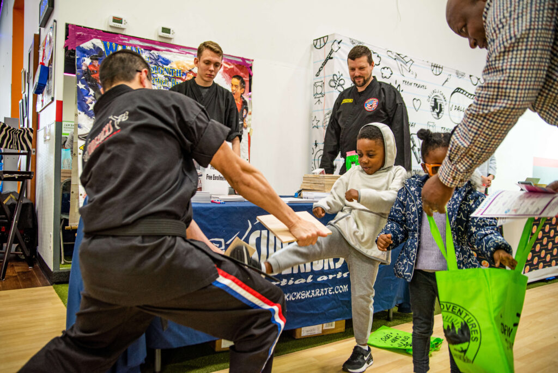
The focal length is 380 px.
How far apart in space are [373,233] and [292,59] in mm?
2972

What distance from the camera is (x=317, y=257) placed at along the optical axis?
2.17 meters

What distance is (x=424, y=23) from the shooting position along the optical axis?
5.86 m

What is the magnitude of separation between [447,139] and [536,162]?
21.3ft

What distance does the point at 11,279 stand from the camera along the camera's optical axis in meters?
3.84

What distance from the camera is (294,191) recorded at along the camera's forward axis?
466 cm

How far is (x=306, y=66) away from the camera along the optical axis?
4.66m

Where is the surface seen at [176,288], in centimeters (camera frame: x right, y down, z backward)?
(-31, 31, -116)

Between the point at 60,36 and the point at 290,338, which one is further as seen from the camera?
the point at 60,36

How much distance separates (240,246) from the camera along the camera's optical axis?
1755 millimetres

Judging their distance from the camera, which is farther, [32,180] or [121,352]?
[32,180]

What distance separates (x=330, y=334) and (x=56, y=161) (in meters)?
2.88

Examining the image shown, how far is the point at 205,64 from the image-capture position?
301cm

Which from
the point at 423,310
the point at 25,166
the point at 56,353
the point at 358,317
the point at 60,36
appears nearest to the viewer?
the point at 56,353

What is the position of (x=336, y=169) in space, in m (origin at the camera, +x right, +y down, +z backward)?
(0.67, -0.19, -4.45)

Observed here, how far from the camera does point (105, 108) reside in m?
1.30

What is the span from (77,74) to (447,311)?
134 inches

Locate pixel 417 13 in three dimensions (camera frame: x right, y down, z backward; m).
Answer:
(2.08, -2.59, -5.76)

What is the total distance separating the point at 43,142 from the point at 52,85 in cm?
96

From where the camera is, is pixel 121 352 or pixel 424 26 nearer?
pixel 121 352

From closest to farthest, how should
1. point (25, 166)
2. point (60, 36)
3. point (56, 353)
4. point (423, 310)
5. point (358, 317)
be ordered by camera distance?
point (56, 353)
point (423, 310)
point (358, 317)
point (60, 36)
point (25, 166)

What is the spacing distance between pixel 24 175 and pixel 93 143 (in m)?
3.48

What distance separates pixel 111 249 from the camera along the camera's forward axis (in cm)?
110
